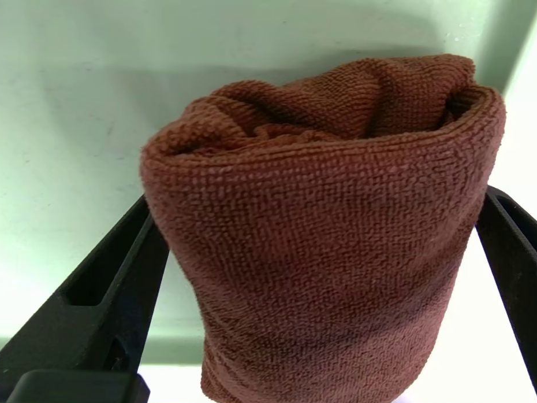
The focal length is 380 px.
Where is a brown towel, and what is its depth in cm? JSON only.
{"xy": [316, 175], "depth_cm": 6.4}
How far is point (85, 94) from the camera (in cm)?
11.6
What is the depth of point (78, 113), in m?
0.119
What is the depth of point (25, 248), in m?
0.150
